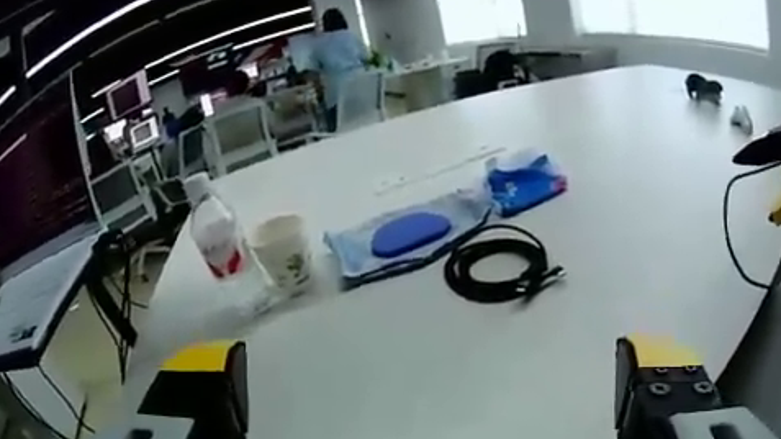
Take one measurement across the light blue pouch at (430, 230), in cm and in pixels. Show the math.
True span ~ 20.6 cm
Edge pixels: (339, 261), (491, 211)
Apparent span = sqrt((491 - 339)**2 + (261 - 211)**2) = 160 px
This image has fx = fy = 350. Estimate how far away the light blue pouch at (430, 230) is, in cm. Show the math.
Distance from the camera = focal length * true span / apparent span = 350 * 20.6 / 160 = 45.1 cm
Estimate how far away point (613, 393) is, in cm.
20.3
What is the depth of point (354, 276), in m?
0.393
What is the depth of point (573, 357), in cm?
24.6
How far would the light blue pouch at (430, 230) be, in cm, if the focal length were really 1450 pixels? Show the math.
Distance from the camera = focal length * true span / apparent span = 1450 * 20.6 / 160 = 186.7 cm
